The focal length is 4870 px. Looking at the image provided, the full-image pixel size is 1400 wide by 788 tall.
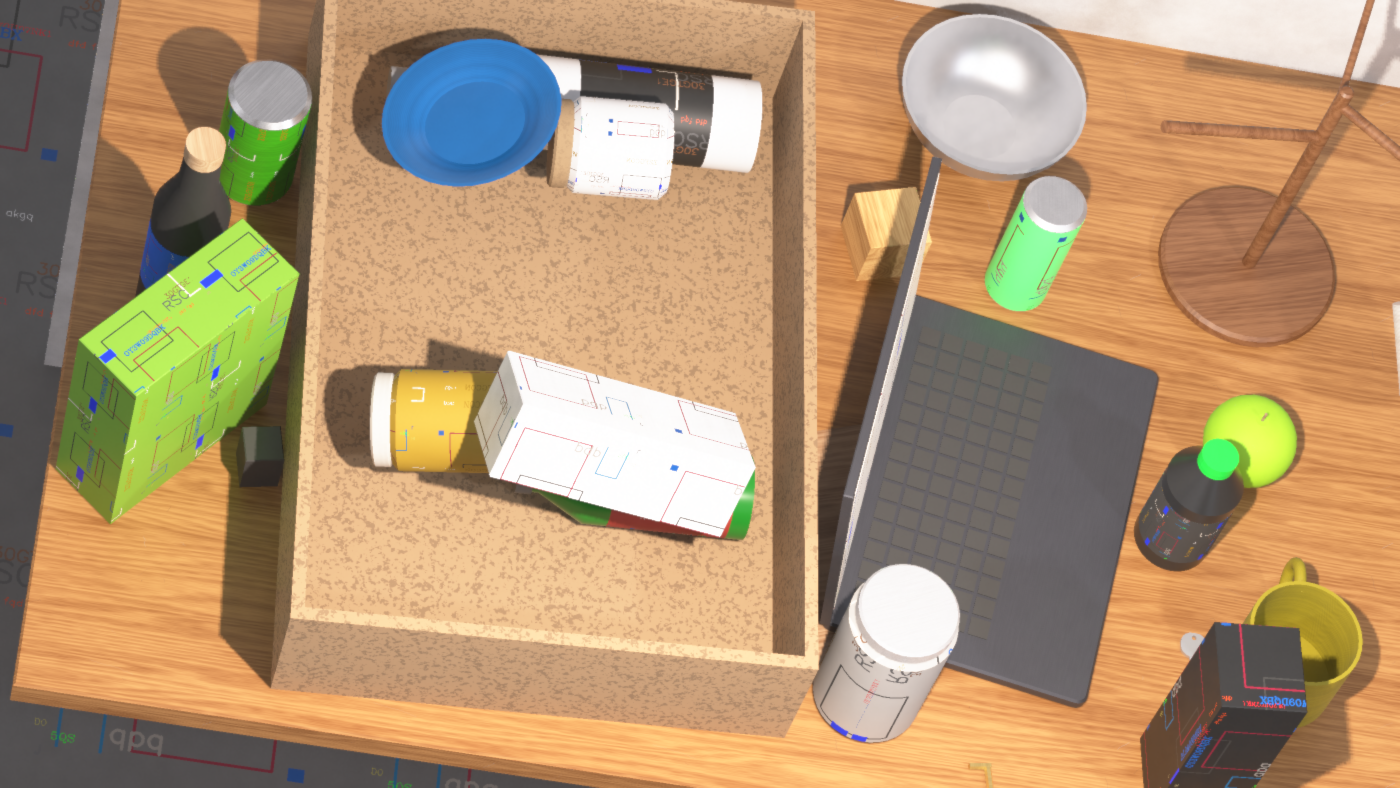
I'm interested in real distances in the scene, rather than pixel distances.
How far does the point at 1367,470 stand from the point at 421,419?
0.81m

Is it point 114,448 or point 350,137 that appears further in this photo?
point 350,137

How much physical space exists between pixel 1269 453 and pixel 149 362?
36.45 inches

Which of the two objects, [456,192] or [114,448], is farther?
[456,192]

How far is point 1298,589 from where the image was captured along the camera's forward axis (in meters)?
3.84

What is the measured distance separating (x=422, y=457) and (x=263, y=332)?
15.8cm

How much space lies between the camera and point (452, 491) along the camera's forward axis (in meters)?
3.81

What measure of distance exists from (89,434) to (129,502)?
0.09 m

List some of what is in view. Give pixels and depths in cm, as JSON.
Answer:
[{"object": "bowl", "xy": [992, 97], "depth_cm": 410.2}, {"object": "box", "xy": [613, 444], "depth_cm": 364.8}]

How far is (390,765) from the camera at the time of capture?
462.0 centimetres

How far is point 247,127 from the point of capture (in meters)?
3.81

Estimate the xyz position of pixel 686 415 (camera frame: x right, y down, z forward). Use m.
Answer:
(-0.010, 0.016, 3.709)

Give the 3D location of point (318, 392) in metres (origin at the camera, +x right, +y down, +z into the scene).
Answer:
(-0.301, -0.001, 3.833)

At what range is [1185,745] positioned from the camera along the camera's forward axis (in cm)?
370.5

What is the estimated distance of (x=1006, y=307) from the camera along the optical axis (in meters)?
4.00

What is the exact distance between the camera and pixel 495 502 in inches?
150.24

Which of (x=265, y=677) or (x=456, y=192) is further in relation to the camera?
(x=456, y=192)

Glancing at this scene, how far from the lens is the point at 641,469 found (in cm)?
366.5
